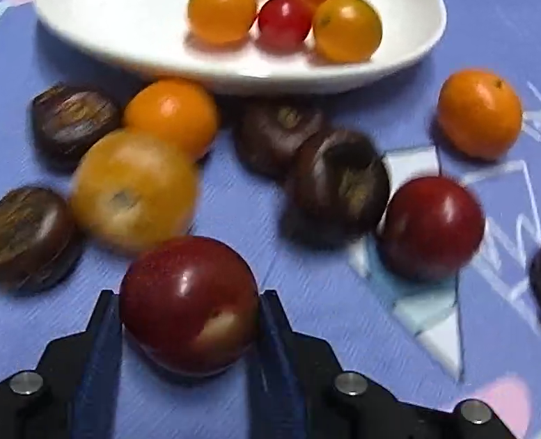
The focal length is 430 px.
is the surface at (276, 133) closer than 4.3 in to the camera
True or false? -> False.
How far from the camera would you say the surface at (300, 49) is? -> The surface at (300, 49) sits 215 mm from the camera.
